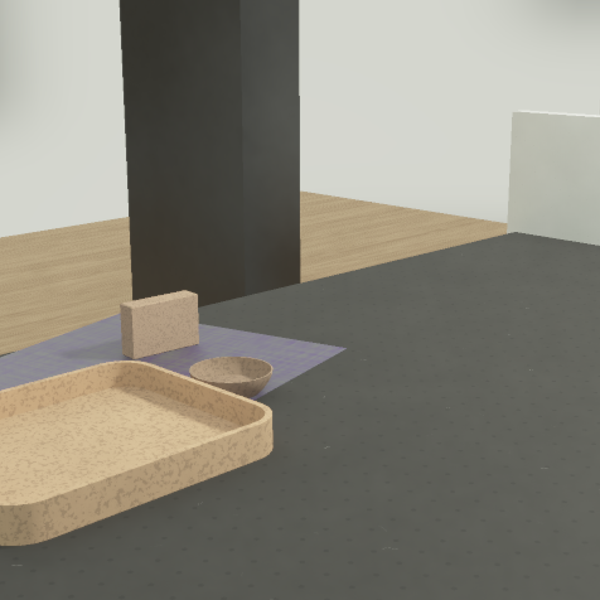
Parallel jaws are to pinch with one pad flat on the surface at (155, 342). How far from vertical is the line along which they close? 90 deg
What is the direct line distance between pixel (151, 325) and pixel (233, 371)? 0.091 meters
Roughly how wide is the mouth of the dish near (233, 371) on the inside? 0.058 meters
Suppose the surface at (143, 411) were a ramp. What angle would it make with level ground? 0 deg
